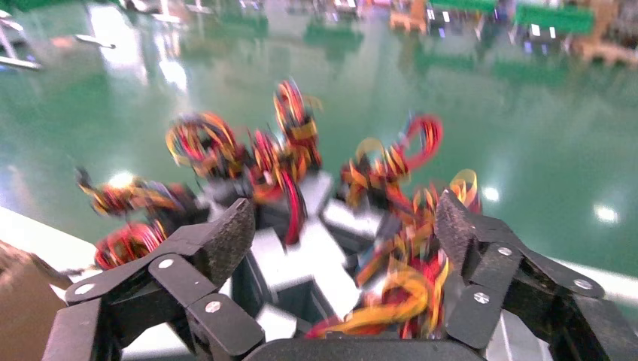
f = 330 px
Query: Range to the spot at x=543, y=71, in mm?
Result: 4439 millimetres
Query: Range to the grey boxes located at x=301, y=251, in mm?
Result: 321 millimetres
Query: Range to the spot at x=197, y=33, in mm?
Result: 4381 millimetres
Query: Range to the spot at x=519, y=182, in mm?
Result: 2445 millimetres
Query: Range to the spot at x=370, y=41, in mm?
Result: 4996 millimetres
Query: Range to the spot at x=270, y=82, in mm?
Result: 3405 millimetres
